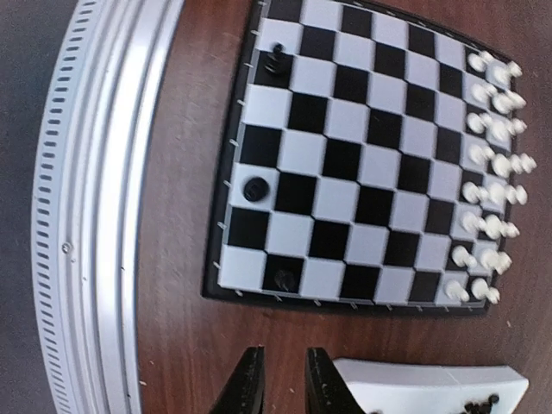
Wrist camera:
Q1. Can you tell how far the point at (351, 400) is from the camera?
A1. Its depth is about 2.4 inches.

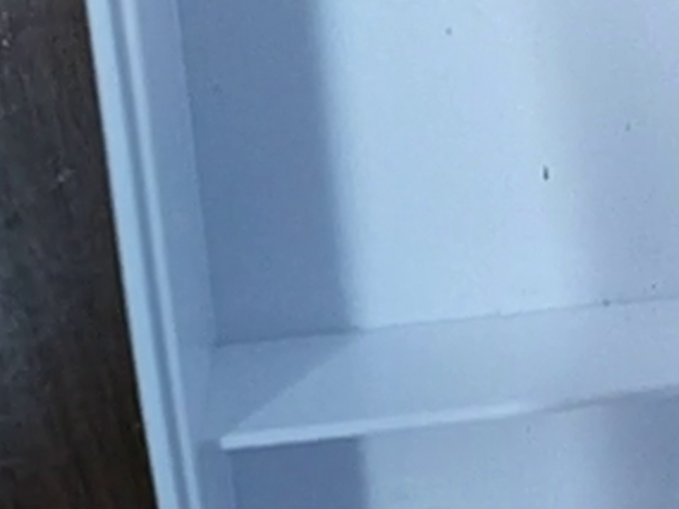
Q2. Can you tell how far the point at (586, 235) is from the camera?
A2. Its depth is about 4.5 inches.

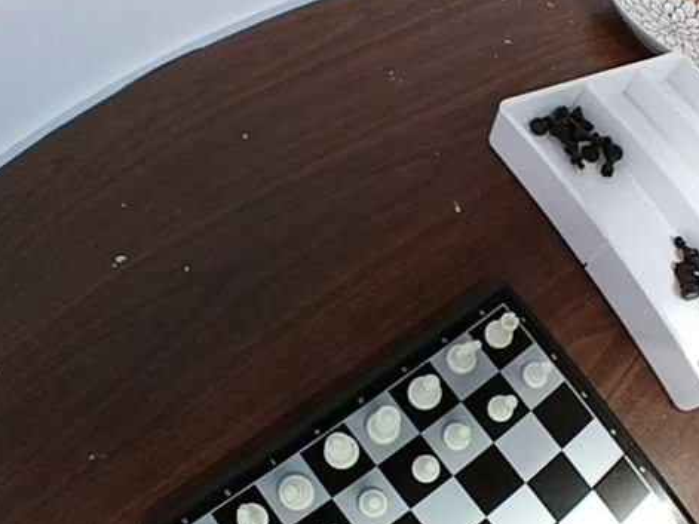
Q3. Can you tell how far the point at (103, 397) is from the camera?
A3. Its depth is about 11.7 inches.

